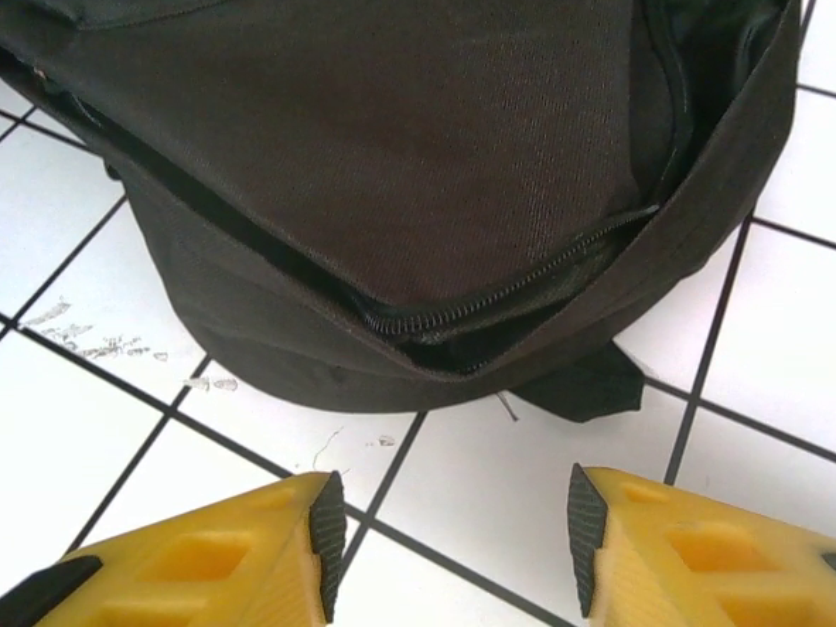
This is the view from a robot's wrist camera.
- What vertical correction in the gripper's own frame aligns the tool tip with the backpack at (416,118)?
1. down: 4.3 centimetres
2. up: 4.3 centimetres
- 2.
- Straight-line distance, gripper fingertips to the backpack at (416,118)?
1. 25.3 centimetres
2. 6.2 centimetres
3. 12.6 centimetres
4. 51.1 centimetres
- 3.
